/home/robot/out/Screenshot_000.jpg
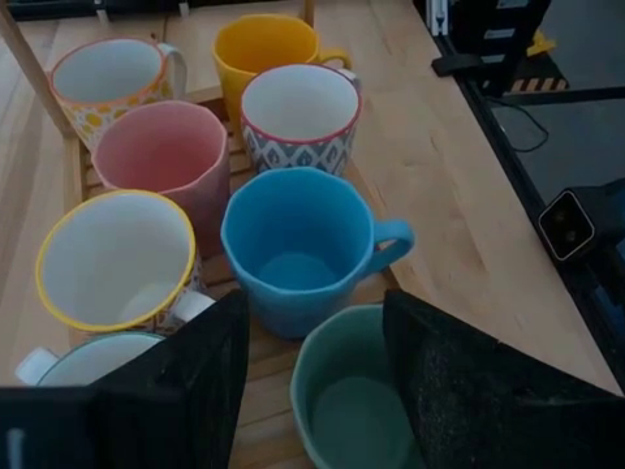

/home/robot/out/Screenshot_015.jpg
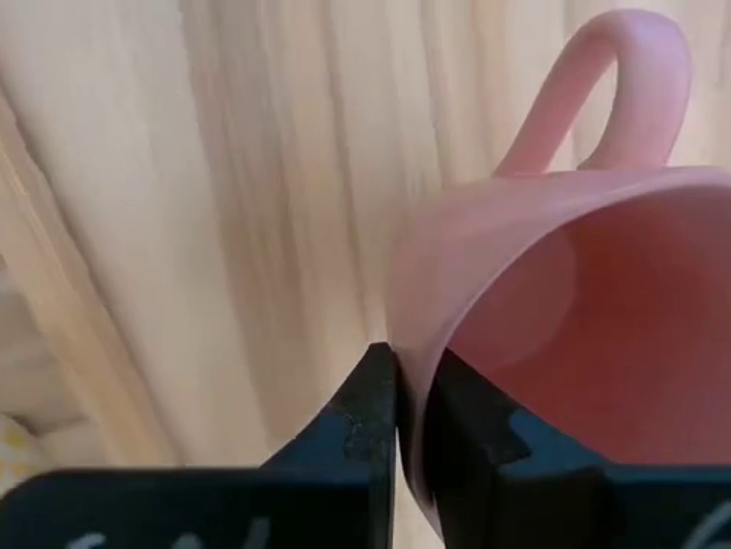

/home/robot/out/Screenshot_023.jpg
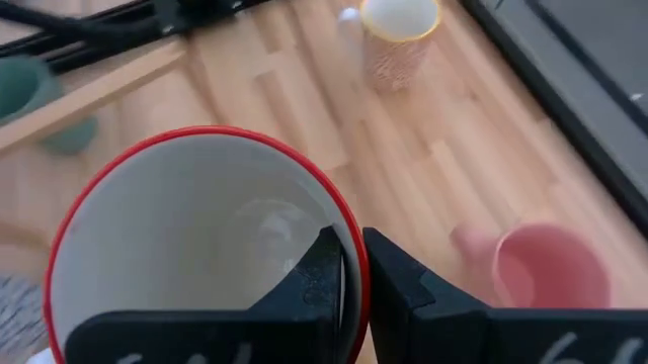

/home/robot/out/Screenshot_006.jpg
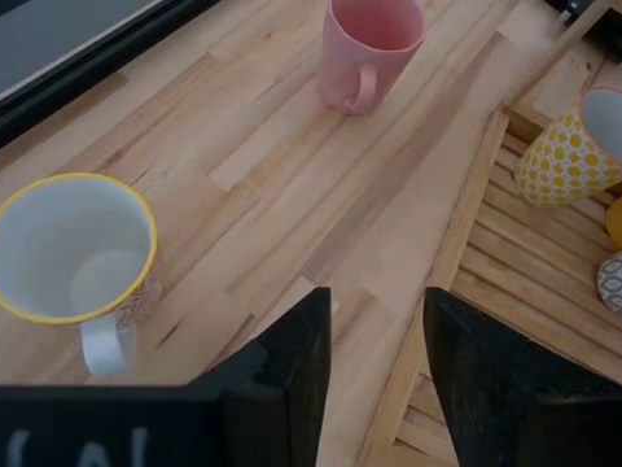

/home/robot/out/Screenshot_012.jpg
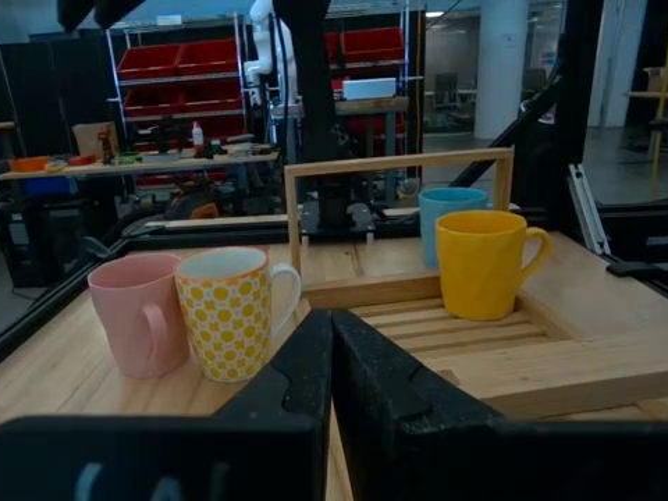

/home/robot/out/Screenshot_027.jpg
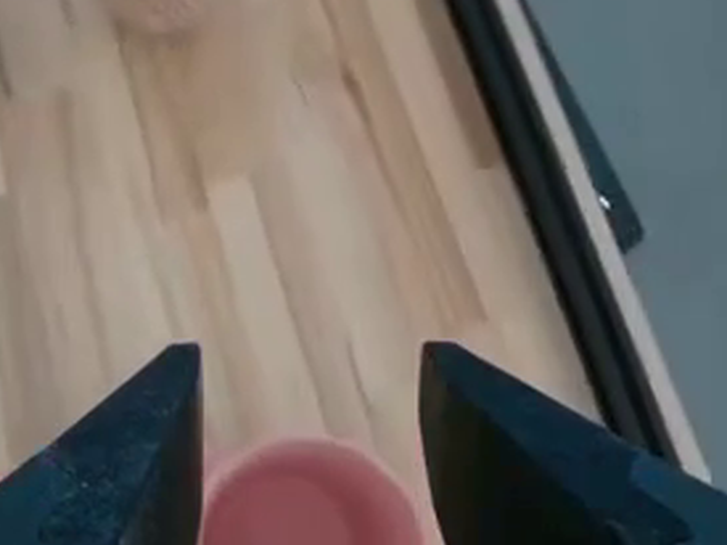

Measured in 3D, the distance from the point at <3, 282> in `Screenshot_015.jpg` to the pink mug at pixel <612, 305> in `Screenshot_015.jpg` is 7.7 inches.
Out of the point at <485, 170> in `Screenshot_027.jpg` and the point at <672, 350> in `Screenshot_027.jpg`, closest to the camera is the point at <485, 170> in `Screenshot_027.jpg`.
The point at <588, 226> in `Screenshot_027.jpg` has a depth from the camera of 18.0 inches.
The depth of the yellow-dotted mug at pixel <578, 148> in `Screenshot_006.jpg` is 13.4 inches.
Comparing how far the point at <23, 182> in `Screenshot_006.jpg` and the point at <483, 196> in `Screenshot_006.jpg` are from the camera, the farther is the point at <483, 196> in `Screenshot_006.jpg`.
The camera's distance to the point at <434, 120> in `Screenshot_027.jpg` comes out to 18.5 inches.
